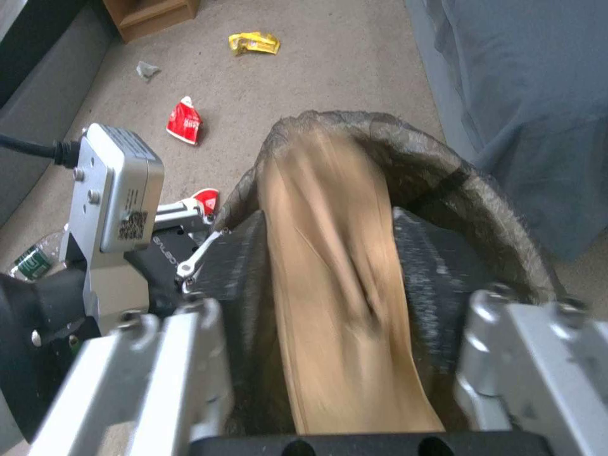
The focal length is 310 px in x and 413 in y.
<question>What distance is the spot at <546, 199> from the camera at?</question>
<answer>About 32.7cm.</answer>
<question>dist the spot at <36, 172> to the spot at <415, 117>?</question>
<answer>It's about 114.8cm.</answer>
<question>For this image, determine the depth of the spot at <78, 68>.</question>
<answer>109.4cm or so.</answer>
